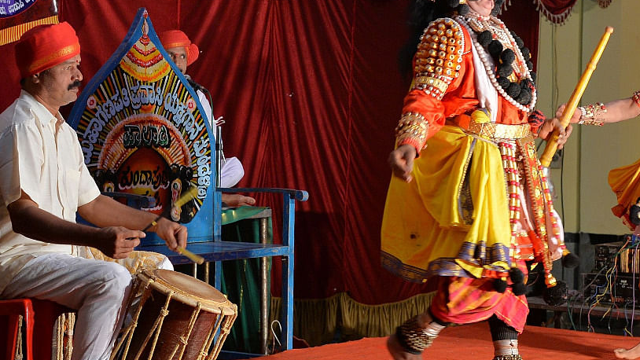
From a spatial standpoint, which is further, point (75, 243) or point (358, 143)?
point (358, 143)

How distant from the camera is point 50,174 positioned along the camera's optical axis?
3111 millimetres

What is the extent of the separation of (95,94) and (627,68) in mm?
5712

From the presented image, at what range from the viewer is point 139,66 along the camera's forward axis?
14.4 ft

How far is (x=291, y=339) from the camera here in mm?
4989

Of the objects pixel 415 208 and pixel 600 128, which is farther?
pixel 600 128

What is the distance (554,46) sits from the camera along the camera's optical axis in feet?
28.1

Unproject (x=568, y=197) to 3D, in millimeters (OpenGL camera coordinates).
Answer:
(2094, -149, -8750)

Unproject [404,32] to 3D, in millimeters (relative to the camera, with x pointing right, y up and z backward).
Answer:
(545, 951, -6655)

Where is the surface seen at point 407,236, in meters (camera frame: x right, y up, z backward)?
(0.33, -0.21, -3.93)

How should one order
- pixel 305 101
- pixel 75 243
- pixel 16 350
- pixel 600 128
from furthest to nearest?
pixel 600 128
pixel 305 101
pixel 16 350
pixel 75 243

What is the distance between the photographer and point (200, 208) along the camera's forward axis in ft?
15.2

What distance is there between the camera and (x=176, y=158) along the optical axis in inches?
177

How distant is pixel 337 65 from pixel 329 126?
38 cm

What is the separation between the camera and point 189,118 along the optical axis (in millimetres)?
4502

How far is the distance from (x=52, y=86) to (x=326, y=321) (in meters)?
3.34

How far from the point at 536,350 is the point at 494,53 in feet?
6.19

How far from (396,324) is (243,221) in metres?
1.66

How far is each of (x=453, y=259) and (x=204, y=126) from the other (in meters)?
1.38

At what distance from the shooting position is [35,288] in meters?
2.98

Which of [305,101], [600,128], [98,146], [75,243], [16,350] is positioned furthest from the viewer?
[600,128]

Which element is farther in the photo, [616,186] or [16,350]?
[616,186]

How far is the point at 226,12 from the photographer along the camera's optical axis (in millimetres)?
5688
